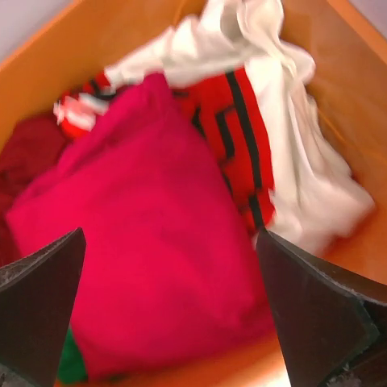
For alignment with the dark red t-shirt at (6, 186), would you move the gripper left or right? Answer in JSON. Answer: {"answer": "left"}
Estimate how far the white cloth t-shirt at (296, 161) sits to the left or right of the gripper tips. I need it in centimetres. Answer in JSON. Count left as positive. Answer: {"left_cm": -9.5}
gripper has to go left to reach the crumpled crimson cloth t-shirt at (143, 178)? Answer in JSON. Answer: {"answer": true}
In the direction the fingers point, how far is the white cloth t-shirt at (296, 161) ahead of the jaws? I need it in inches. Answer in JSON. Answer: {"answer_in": 3.6}
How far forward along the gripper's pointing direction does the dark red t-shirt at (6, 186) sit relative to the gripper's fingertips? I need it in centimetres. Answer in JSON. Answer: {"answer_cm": 12.0}
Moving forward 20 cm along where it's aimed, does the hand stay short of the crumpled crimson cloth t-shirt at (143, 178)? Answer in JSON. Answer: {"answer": false}
